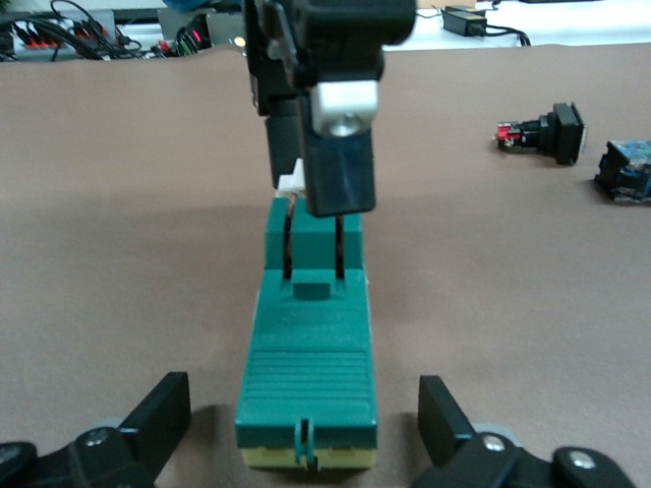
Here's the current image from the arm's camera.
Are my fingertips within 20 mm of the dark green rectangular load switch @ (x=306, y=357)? no
